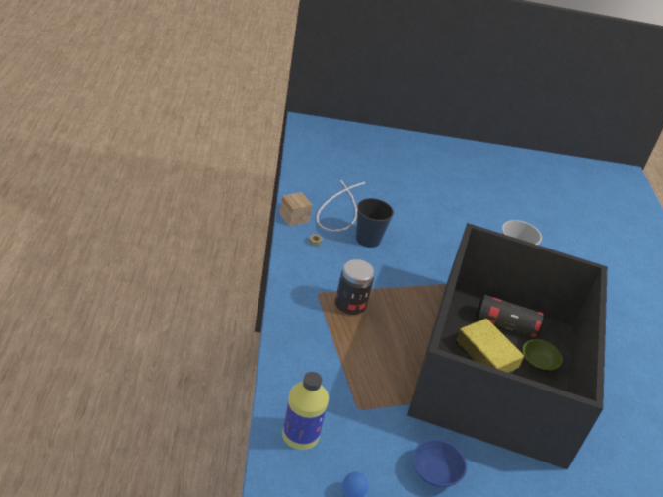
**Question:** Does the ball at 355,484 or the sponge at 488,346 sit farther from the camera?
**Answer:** sponge

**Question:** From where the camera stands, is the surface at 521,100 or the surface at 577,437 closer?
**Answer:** surface at 577,437

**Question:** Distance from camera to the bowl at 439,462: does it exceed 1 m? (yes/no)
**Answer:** Yes

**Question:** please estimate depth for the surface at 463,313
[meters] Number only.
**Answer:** 1.64

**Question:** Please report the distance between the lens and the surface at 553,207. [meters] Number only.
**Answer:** 2.02

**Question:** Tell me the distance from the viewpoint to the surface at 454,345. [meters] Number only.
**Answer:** 1.56

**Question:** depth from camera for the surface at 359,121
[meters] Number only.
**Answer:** 2.20

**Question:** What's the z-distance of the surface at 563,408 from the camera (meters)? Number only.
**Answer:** 1.29

